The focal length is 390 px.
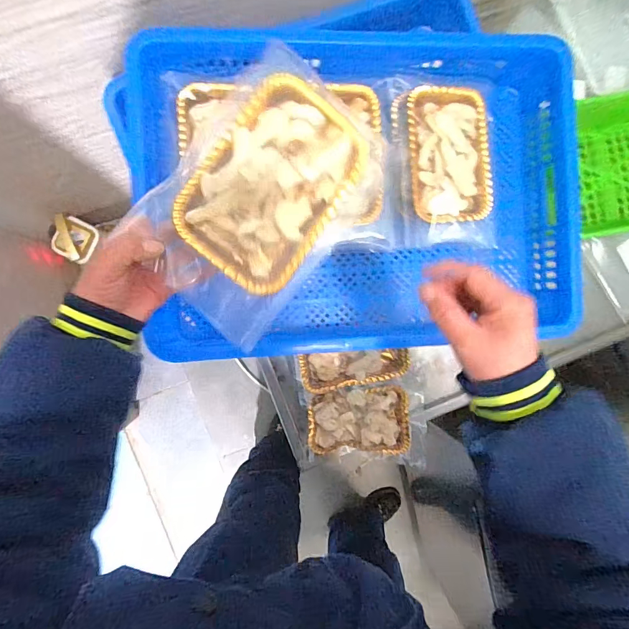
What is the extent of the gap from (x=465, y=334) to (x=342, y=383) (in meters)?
0.378

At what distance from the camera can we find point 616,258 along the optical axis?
737 mm

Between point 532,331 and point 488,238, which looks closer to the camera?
point 532,331

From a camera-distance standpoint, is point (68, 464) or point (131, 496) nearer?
point (68, 464)

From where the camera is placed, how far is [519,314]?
28.4 centimetres

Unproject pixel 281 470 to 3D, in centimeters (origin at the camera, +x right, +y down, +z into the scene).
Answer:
(-6.8, 32.3, 80.1)

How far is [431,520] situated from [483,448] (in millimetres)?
1038

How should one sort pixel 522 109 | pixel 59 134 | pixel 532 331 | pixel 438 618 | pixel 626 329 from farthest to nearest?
pixel 438 618 > pixel 626 329 > pixel 59 134 > pixel 522 109 > pixel 532 331

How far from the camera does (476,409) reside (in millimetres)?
312

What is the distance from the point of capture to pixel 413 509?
3.929 ft

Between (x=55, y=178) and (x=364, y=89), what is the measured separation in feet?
2.526

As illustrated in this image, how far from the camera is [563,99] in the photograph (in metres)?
0.521

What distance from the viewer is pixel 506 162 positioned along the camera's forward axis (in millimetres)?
596

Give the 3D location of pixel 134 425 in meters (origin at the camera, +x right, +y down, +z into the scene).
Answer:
(-0.540, 0.333, 1.159)

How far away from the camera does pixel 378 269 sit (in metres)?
0.596

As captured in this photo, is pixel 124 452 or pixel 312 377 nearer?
pixel 312 377

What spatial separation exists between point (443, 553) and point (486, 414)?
1069 millimetres

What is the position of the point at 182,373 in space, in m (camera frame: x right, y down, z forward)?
(-0.394, 0.178, 1.156)

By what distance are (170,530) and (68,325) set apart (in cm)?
106.3

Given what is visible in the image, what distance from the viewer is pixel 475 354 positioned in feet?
0.956

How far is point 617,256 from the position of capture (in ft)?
2.420

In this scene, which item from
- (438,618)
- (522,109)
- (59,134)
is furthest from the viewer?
(438,618)

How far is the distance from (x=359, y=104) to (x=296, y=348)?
35.9cm
